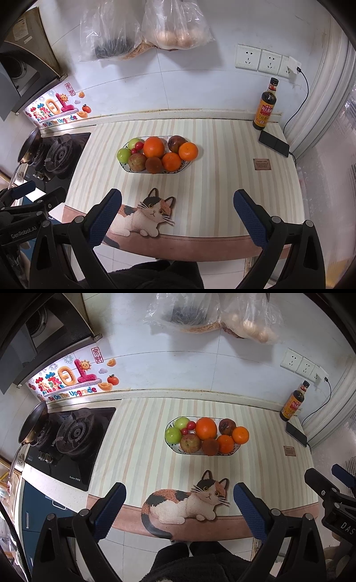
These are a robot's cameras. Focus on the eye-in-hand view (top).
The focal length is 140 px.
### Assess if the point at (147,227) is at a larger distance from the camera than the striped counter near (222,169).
nope

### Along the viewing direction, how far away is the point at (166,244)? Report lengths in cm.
34.3 centimeters

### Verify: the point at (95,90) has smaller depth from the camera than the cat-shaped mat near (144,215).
nope

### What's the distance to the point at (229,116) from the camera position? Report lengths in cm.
57.3 centimeters

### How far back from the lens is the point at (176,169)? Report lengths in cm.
44.4 centimeters

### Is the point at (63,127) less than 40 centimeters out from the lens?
nope

